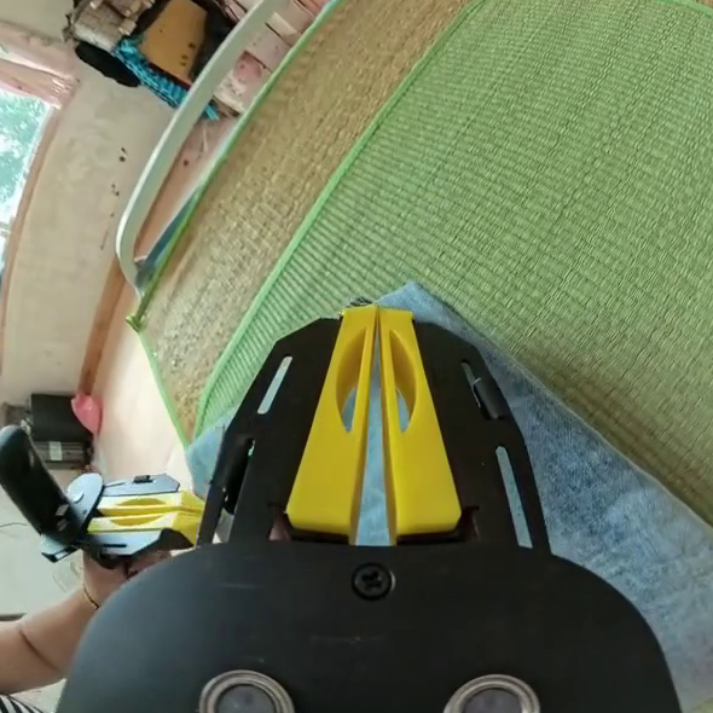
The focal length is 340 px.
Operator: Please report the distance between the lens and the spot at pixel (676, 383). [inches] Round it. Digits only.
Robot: 5
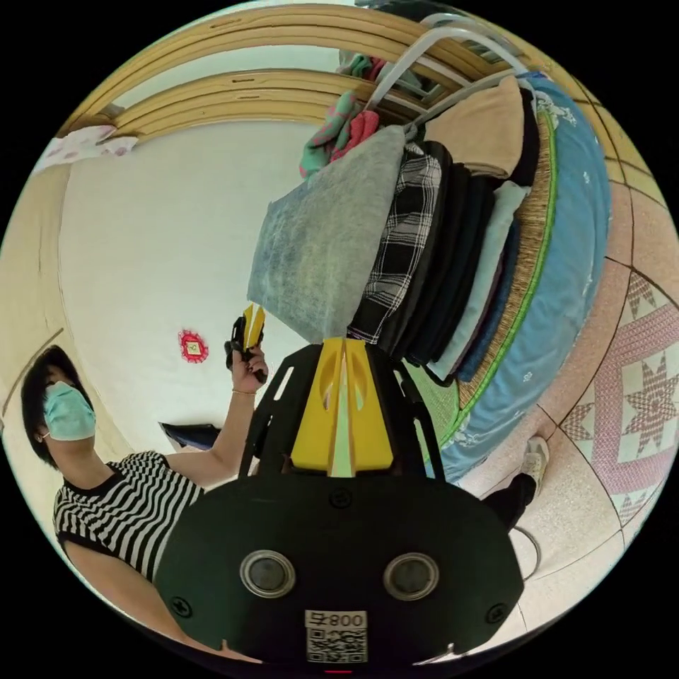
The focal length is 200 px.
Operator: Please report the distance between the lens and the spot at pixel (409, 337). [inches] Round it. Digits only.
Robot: 7
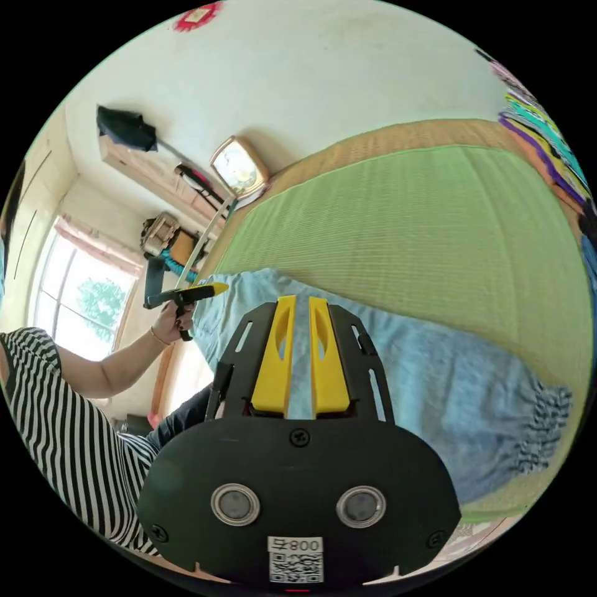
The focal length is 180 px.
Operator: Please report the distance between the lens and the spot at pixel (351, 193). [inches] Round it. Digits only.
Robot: 13
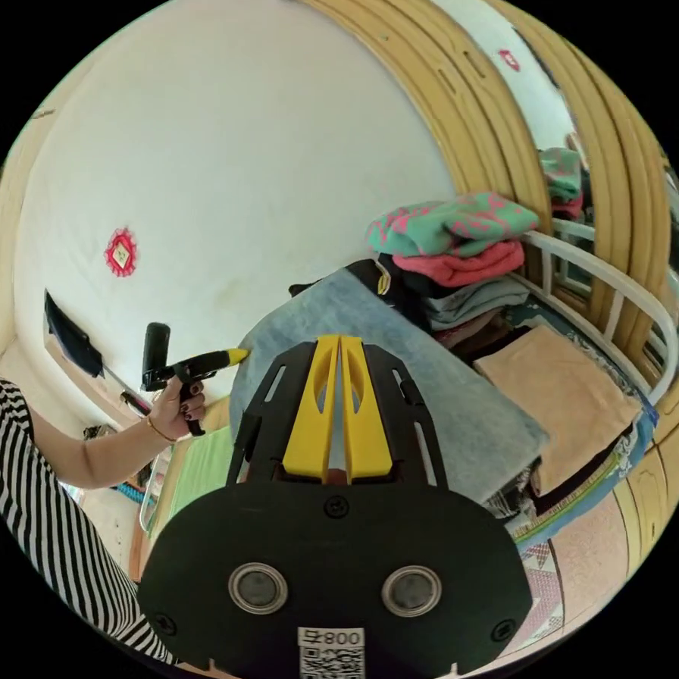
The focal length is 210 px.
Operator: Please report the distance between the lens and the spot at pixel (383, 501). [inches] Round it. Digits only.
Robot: 2
